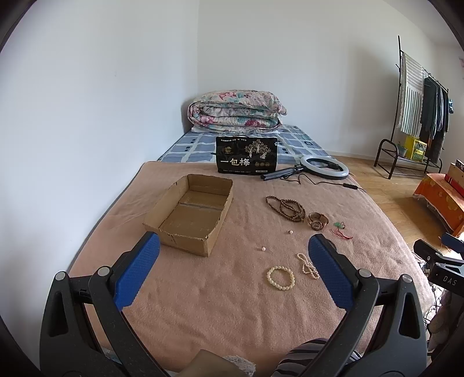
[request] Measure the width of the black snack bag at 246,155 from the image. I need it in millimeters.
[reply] 151
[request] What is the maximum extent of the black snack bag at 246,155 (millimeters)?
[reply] 240
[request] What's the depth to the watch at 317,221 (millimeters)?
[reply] 442
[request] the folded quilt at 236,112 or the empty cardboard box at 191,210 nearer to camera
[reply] empty cardboard box
